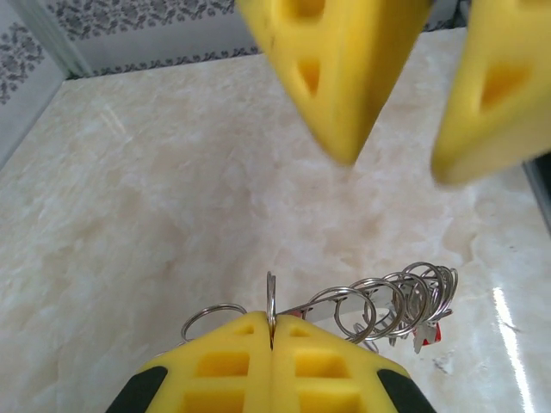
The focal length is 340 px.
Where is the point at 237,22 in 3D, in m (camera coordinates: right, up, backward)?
(-0.058, 0.332, -0.598)

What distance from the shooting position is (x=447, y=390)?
24.5 cm

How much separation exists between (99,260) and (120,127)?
235 mm

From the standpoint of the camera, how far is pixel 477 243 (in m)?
0.30

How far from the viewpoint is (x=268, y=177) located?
400mm

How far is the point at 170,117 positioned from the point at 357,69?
491 mm

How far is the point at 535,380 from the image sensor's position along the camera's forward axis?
23.8 cm

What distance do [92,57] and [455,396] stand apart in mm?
810

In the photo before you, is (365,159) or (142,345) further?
(365,159)

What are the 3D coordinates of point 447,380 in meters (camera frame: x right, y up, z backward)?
(0.132, -0.127, -0.249)

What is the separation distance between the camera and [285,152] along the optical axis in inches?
16.42

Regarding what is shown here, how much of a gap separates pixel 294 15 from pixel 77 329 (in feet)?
1.22

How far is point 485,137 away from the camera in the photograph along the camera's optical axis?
0.05 m

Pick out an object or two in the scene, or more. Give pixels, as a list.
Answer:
- keyring (271,297)
- red-headed keys (432,330)

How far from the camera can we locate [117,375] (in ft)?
0.99

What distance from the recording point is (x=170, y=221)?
0.39 m

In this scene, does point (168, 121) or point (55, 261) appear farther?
point (168, 121)

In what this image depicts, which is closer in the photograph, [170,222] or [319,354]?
[319,354]
